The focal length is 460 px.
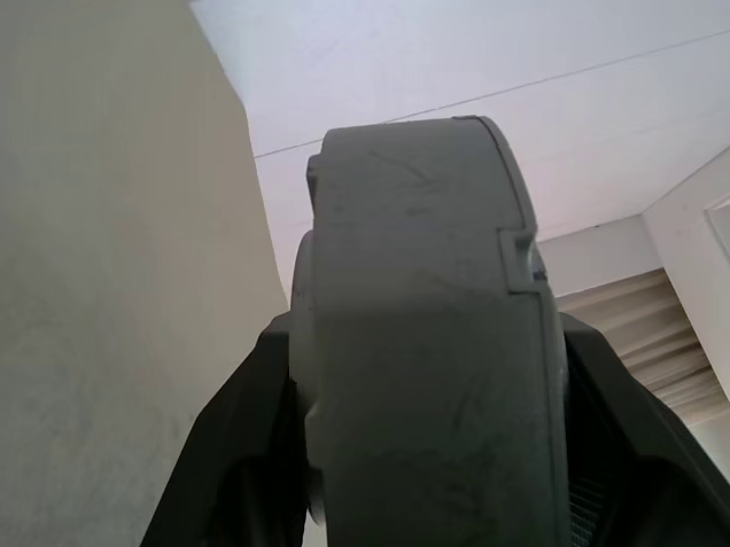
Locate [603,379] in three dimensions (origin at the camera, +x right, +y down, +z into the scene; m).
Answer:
(0.036, 0.016, 0.068)

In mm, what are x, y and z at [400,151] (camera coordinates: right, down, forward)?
(6, -21, 78)

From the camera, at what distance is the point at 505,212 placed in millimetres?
69

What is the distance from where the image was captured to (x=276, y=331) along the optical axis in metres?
0.079

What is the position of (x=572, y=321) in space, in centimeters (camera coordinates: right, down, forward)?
(3.7, 0.9, 8.1)

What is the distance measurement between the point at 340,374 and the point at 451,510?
0.022 meters

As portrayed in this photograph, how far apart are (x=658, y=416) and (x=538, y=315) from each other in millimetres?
22

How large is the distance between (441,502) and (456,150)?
0.055 metres

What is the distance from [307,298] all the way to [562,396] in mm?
41

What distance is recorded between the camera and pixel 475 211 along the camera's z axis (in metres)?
0.069

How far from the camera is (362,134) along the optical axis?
3.19 inches

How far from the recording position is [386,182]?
0.072 meters

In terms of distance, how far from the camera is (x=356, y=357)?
2.38 inches

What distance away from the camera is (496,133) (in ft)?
0.265

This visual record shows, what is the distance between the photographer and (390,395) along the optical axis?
0.060 metres

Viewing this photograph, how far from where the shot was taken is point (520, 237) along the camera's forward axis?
66 millimetres

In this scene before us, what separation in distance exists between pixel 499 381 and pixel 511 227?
0.023 metres

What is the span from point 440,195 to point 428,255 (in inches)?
0.49
